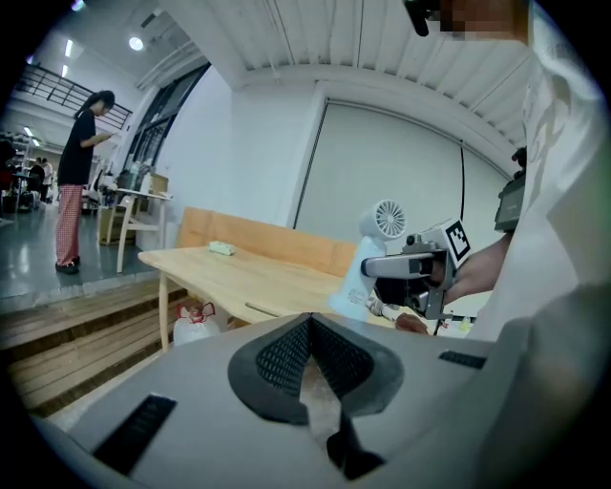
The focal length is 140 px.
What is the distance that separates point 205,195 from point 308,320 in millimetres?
1712

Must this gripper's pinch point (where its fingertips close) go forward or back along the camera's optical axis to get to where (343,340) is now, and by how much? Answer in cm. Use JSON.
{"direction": "back", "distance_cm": 4.2}

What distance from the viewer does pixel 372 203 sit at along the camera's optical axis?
4.202 feet

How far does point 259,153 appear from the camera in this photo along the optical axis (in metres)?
1.205

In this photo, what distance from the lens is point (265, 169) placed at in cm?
119.8

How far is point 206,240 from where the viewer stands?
4.014 feet

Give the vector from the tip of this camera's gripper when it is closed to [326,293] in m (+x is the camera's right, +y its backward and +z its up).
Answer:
(0.088, -0.577, -0.191)

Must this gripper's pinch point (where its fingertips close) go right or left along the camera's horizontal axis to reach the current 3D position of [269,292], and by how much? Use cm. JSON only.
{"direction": "left", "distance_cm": 15.9}

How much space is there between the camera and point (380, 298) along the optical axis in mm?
229

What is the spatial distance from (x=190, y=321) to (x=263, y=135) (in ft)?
5.251

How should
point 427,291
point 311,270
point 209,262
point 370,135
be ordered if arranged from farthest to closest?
1. point 370,135
2. point 311,270
3. point 209,262
4. point 427,291

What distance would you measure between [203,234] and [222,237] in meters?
0.236

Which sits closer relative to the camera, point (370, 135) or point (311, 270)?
point (311, 270)

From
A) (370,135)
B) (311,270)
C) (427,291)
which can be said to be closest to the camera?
(427,291)

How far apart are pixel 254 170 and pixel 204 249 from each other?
2.735 feet

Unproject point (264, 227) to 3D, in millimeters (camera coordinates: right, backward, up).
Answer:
(-352, -1161, 136)

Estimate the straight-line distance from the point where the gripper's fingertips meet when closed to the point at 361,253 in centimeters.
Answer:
11.5

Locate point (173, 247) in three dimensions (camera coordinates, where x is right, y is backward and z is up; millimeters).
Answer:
(-1451, -1229, -40)

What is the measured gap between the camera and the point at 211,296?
0.410m

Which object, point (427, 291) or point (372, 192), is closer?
point (427, 291)

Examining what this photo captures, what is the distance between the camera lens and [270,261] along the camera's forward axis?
1049 millimetres

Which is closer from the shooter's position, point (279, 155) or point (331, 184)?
point (279, 155)

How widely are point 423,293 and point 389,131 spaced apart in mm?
1809

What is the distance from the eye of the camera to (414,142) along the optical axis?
3.826 ft

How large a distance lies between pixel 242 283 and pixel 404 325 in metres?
0.667

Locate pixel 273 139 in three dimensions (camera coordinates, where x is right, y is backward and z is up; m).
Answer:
(-0.324, -1.182, 0.994)

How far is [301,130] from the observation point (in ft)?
3.741
